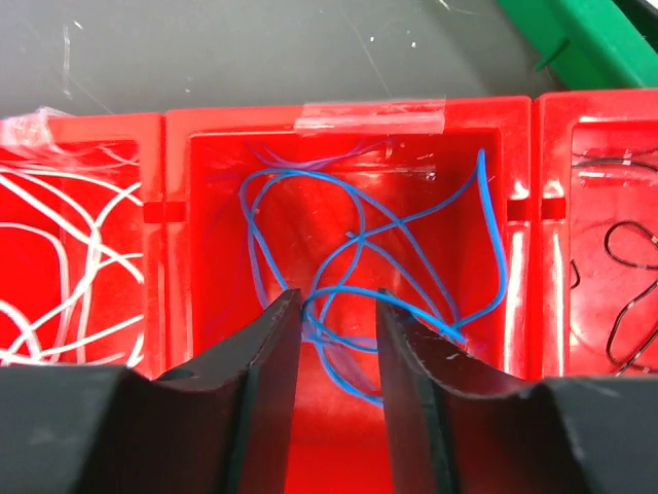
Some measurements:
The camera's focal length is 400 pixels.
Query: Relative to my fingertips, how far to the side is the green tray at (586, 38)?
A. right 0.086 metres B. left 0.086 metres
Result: A.
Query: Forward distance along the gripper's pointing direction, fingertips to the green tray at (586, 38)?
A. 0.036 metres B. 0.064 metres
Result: B.
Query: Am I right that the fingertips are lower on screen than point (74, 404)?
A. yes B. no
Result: B.
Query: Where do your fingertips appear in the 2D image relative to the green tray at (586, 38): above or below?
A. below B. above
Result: A.
